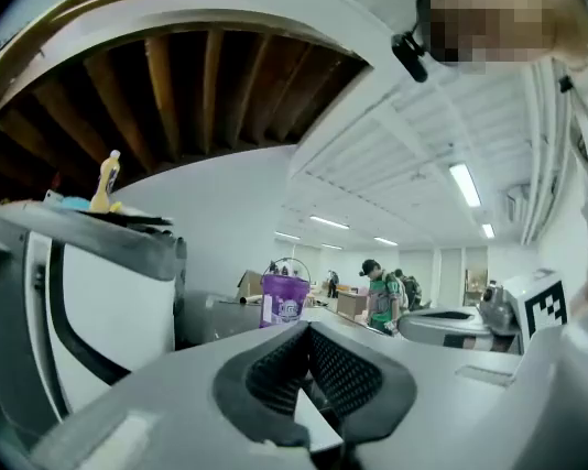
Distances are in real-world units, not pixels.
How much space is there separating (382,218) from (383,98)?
10.486 ft

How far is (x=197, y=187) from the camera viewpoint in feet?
4.728

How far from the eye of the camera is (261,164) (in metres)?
1.740

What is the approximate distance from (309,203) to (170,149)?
3.025m

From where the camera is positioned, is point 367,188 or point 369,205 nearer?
point 367,188

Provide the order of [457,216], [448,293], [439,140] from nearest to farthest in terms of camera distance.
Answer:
[439,140], [457,216], [448,293]

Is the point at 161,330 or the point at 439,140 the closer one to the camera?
the point at 161,330

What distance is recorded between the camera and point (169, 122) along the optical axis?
0.878 metres

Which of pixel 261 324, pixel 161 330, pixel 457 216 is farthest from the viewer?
pixel 457 216

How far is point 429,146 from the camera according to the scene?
4.808 ft

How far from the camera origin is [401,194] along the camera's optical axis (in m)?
2.562

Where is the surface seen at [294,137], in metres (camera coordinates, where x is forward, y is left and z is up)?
(1.863, 0.005, 1.189)

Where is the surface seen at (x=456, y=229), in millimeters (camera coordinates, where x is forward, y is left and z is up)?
(3114, -4055, 170)

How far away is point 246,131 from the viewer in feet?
4.869

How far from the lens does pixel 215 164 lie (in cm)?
151.4

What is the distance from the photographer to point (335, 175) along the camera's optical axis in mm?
2613

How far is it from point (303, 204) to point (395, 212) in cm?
215.1

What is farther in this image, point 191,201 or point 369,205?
point 369,205

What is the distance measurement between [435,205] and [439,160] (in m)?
1.570

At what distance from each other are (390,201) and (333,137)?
6.768 feet

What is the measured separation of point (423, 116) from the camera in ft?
3.764

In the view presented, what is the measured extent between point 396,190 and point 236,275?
9.042 feet

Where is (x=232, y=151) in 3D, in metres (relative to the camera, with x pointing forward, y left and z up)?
(1.574, 0.632, 0.857)
